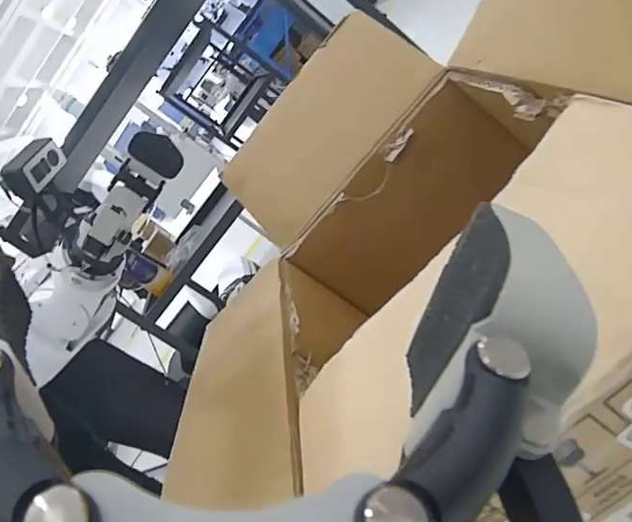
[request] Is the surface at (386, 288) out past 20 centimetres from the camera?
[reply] yes
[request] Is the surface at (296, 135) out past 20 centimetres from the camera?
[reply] yes
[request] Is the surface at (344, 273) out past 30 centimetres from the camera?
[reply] yes
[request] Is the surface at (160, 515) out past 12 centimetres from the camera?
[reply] no
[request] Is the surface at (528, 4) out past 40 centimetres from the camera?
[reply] no
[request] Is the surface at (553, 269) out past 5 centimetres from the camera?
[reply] yes
